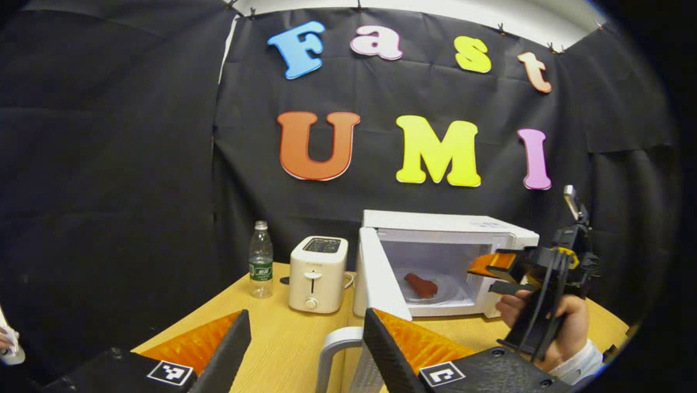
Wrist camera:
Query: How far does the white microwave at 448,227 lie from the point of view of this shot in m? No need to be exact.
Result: 0.50
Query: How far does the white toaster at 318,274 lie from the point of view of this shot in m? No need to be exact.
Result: 0.49
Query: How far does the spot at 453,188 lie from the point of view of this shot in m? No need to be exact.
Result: 0.90
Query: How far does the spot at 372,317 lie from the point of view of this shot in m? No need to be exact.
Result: 0.13
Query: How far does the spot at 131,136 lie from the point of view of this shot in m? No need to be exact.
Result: 0.53
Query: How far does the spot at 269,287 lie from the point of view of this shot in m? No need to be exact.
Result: 0.57
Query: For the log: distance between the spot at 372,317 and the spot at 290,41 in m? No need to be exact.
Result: 1.17
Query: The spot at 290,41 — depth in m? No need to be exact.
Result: 0.89
